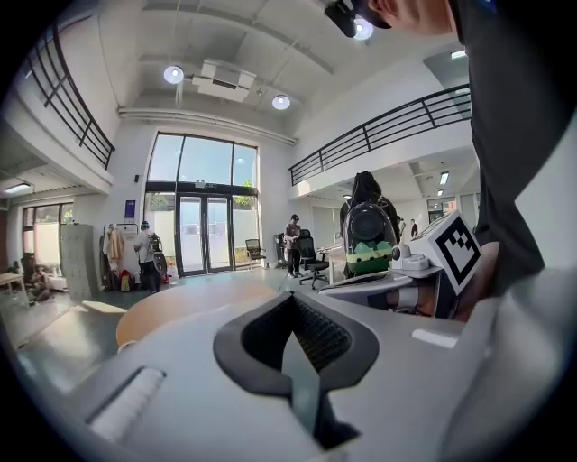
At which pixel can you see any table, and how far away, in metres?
(179,307), 0.60 m
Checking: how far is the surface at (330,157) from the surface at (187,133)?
about 4.62 m
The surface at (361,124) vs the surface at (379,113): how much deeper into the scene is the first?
about 0.39 m
